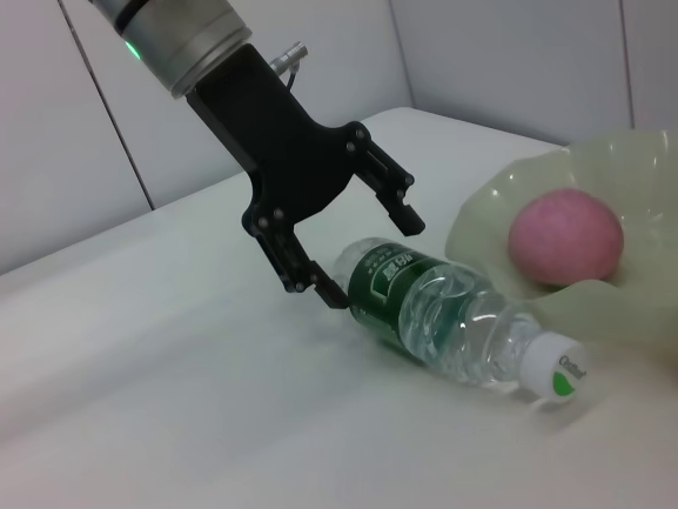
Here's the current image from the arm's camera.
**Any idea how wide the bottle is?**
roughly 59 mm

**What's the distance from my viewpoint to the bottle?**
roughly 398 mm

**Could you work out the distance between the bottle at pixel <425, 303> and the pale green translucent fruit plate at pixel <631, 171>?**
roughly 199 mm

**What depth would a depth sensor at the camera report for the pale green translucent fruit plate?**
roughly 491 mm

